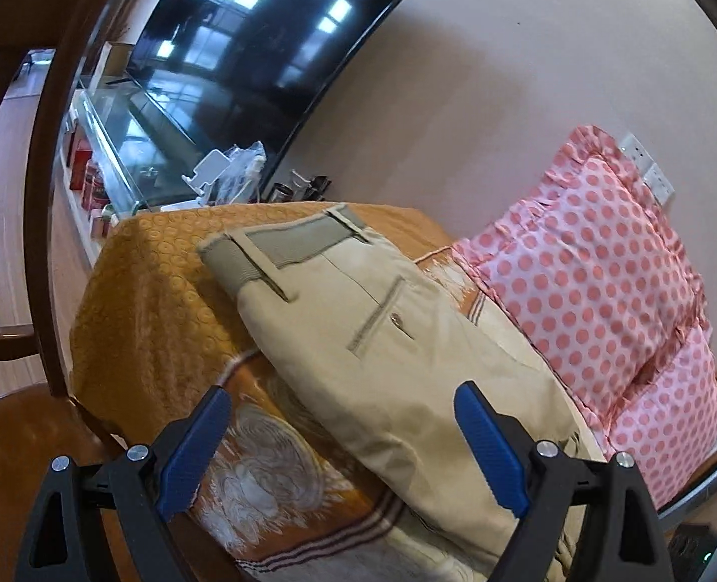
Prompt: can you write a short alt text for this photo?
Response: a gripper with blue pads reaches toward khaki pants laid over a covered seat, with pink polka-dot pillows and a big dark screen nearby.

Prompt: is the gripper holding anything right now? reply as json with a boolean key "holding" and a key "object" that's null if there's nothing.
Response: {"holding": false, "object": null}

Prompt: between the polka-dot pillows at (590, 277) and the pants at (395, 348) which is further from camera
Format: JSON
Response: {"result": "polka-dot pillows"}

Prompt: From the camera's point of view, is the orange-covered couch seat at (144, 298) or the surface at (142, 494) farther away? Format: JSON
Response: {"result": "orange-covered couch seat at (144, 298)"}

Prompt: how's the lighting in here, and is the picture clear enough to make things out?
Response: it's lit well enough indoors and the main things are easy to make out, with some bright reflections on the glossy dark surface up top.

